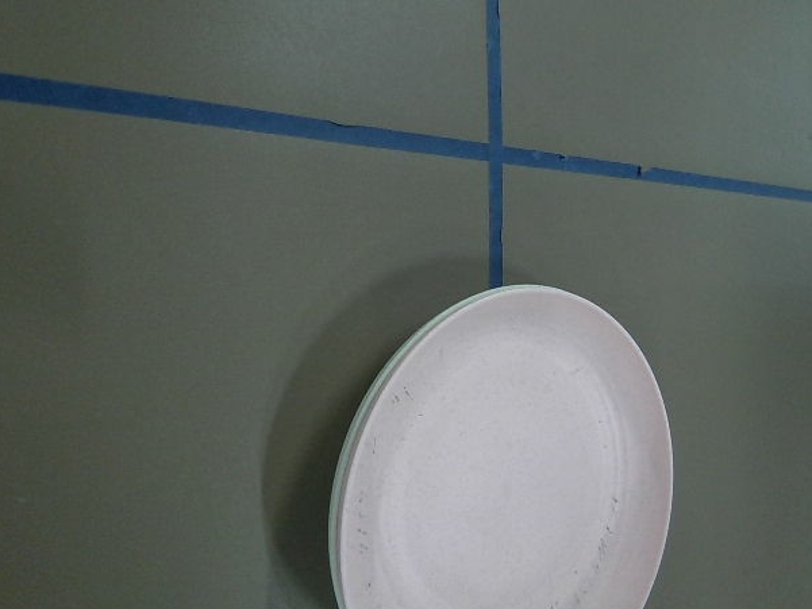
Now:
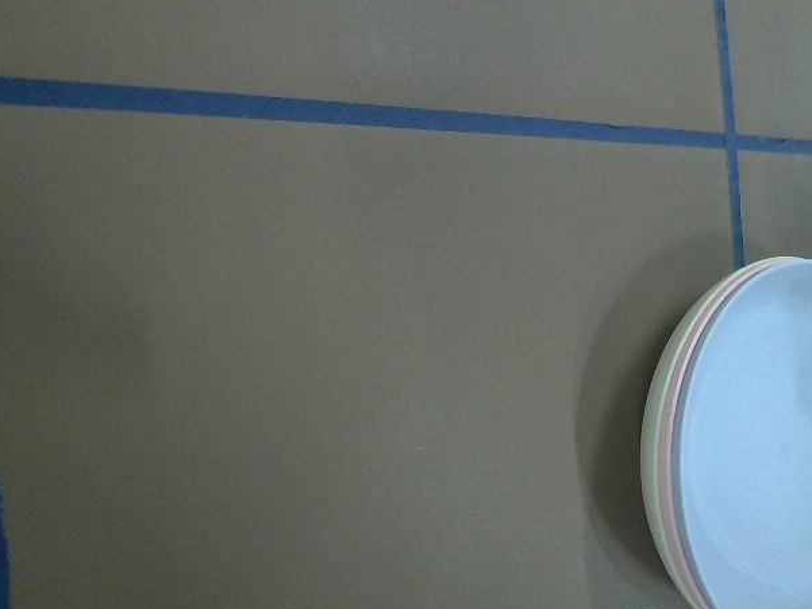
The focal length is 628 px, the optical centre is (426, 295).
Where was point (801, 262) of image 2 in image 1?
[540, 291]
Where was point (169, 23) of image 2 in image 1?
out of view
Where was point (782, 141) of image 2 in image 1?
[561, 158]
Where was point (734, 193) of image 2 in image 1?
[494, 211]
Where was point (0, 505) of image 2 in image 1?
out of view
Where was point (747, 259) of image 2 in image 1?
[505, 285]
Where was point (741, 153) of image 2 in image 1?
[507, 167]
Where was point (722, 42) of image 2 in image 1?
[494, 43]
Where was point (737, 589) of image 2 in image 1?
out of view
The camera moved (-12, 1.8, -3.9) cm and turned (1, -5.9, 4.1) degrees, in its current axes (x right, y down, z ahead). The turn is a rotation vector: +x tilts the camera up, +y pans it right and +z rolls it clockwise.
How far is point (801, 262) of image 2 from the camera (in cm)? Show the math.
Same point in image 1: (540, 291)
Lens distortion: small
Corrected for the turn = (540, 291) rotated by (-1, 5.9, -4.1) degrees = (608, 291)
Shift in x = 608 − 801 = -193 px
Pixels from centre = 608 − 426 = 182 px
Depth = (focal length × move right − pixels from centre × move ahead) / shift = (628 × (-12) − 182 × (-3.9)) / (-193) = (-7536 − (-709.8)) / (-193) = -6826.2 / (-193) = 35.4 cm
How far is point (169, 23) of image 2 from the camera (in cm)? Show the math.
Same point in image 1: out of view, so can't triangulate
Depth ≈ 25.0 cm
